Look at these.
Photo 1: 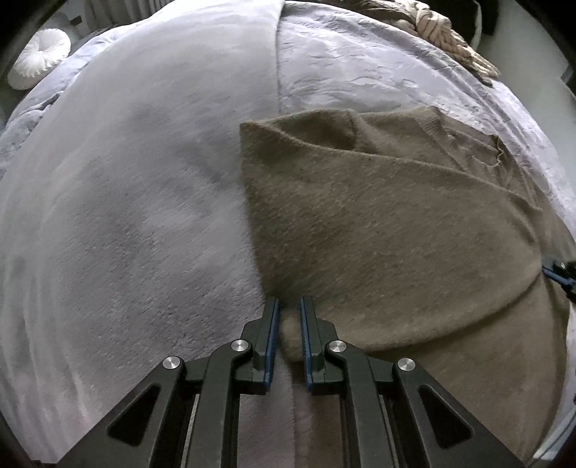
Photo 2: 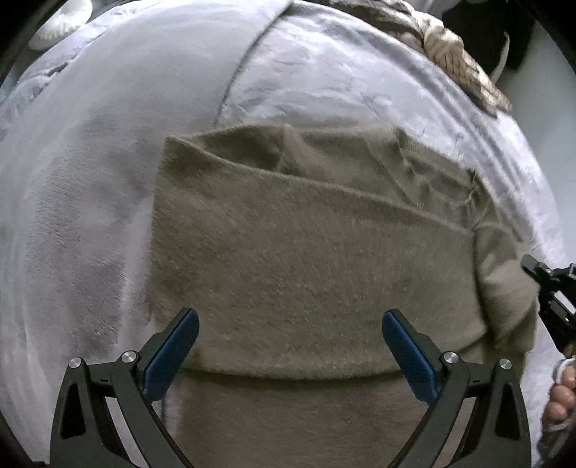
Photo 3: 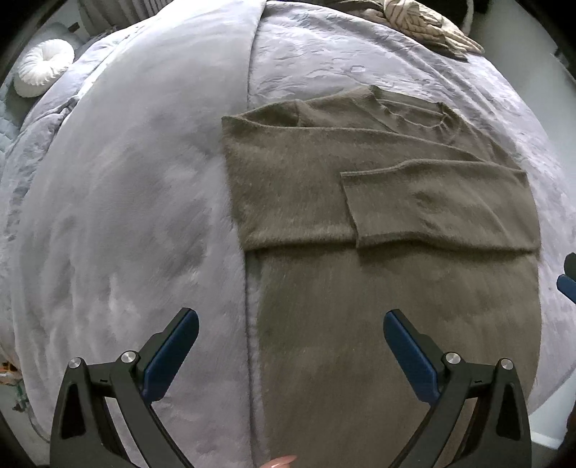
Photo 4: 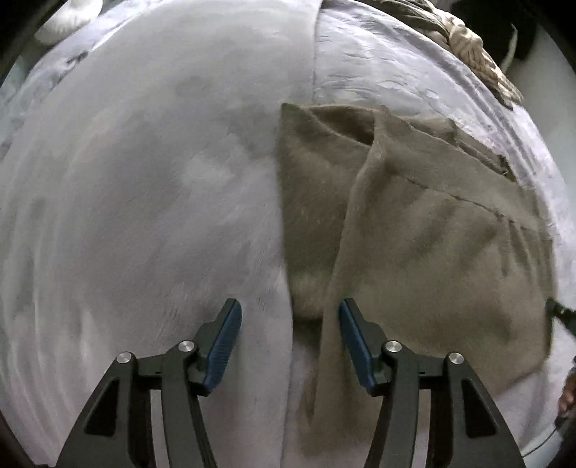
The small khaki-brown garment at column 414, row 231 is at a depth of 13.6 centimeters.
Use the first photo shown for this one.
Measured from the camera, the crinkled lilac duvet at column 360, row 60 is 25.3 centimeters away.
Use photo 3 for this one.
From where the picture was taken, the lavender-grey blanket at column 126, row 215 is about 19.6 centimeters away.
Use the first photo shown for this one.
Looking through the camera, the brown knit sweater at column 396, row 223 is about 15.5 centimeters away.
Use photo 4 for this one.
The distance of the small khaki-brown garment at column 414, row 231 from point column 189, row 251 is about 14.6 centimeters.
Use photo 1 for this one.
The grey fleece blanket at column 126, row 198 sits 13.8 centimeters from the camera.
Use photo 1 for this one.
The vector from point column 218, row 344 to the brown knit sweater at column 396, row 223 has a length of 14.9 centimeters.
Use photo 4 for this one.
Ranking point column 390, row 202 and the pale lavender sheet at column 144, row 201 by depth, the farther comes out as point column 390, row 202.
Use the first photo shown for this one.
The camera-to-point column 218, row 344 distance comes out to 11.8 centimeters.
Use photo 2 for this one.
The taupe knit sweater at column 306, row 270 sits 13.2 centimeters from the camera.
